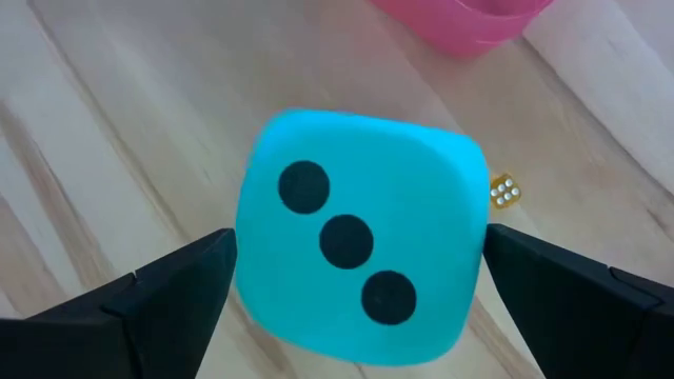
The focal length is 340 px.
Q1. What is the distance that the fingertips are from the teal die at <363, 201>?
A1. 1.5 cm

